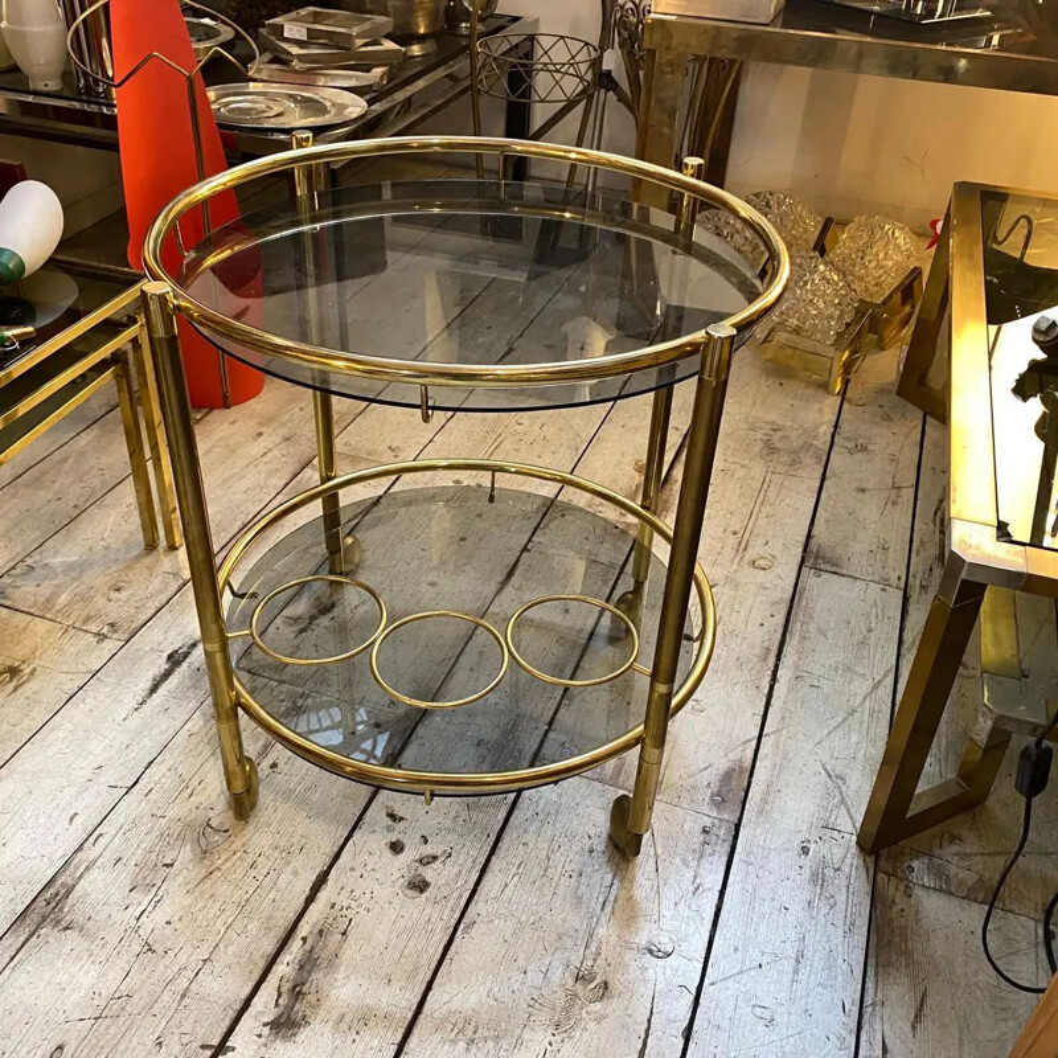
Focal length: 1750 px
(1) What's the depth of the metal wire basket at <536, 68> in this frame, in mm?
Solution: About 2859 millimeters.
